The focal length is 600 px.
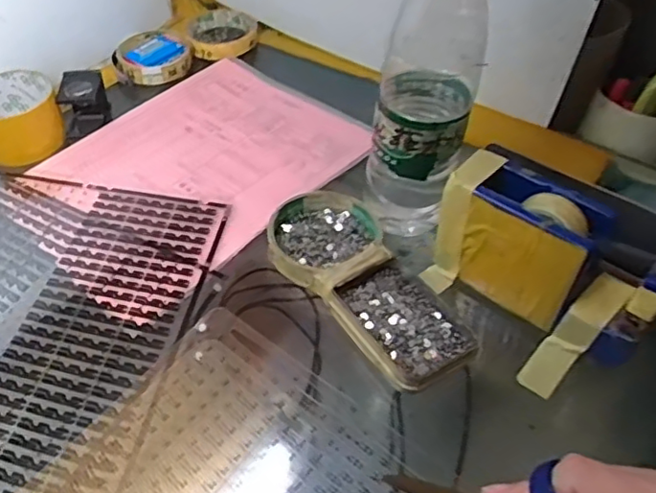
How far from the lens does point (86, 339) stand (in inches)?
15.46

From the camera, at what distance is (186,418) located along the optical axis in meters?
0.367

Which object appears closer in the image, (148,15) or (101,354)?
(101,354)

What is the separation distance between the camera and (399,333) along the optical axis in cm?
41.9

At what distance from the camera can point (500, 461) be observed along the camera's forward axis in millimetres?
594

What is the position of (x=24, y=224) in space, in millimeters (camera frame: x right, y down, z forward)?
(-247, -16, 454)

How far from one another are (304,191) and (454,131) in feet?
0.429

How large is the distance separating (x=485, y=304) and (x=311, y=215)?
13.8cm

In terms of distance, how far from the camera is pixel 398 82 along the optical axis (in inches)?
17.38

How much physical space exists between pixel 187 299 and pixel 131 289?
0.042 meters

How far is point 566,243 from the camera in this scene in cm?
38.7

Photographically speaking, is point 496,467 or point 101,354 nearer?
point 101,354

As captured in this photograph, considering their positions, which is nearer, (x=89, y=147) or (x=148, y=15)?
(x=89, y=147)

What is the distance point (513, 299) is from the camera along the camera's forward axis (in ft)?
1.434

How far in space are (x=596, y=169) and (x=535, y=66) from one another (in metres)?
0.098

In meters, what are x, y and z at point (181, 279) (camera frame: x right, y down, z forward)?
(-0.108, 0.024, 0.430)

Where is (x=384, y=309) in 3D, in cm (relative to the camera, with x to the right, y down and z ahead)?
(3.4, 4.1, 43.1)

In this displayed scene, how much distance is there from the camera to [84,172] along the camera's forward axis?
50.2 cm

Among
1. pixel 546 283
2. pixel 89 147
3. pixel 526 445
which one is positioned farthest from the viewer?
pixel 526 445

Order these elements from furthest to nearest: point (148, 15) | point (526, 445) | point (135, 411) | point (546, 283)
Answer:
point (148, 15)
point (526, 445)
point (546, 283)
point (135, 411)

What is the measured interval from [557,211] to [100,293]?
30.4 centimetres

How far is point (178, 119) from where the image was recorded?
563 millimetres

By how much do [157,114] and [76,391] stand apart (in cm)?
29.5
